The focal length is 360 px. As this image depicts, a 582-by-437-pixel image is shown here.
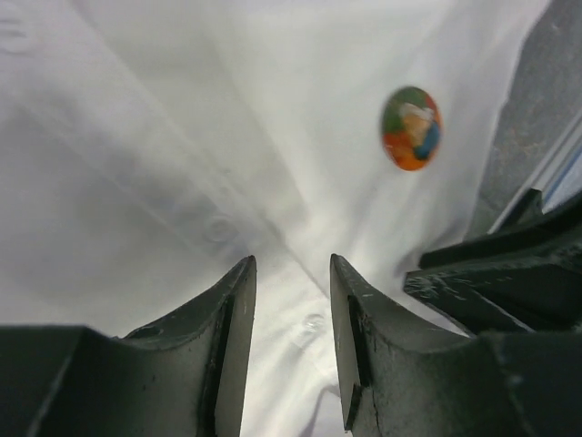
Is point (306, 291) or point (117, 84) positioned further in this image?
point (306, 291)

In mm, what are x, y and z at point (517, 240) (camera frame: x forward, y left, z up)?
(200, -126, -12)

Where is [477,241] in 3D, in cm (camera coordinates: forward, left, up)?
(21.3, -11.0, -1.3)

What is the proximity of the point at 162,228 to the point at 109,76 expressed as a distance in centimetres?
5.1

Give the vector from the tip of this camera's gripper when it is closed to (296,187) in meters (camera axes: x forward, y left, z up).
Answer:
(0.009, -0.002, 0.033)

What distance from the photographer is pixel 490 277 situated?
0.181 m

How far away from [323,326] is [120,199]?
0.123 m

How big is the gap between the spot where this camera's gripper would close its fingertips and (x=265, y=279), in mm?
19

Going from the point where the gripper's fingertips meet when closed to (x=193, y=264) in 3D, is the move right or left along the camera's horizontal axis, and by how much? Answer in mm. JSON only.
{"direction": "left", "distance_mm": 38}

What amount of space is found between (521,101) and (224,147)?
0.267m

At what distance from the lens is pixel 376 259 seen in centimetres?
20.5

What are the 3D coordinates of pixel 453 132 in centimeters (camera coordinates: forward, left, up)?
(21.4, -9.5, 5.3)

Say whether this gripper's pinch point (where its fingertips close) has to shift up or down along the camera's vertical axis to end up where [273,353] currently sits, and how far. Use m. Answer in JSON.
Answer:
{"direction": "down", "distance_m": 0.048}

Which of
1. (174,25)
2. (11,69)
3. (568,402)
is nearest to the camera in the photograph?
(568,402)

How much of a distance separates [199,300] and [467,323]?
0.159 meters

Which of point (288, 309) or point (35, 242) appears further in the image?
point (288, 309)

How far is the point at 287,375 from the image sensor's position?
7.44 inches

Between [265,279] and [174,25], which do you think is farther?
[265,279]

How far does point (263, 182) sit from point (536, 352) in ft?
0.405

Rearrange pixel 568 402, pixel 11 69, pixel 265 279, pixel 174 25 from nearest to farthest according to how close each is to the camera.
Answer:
pixel 568 402 → pixel 11 69 → pixel 174 25 → pixel 265 279

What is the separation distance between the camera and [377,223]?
196 millimetres

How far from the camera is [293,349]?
0.607ft

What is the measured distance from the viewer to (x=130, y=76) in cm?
10.6

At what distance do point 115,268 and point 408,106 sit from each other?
154 mm

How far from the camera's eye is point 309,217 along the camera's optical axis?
0.553 ft

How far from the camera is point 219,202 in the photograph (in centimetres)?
13.7

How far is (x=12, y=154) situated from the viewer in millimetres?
94
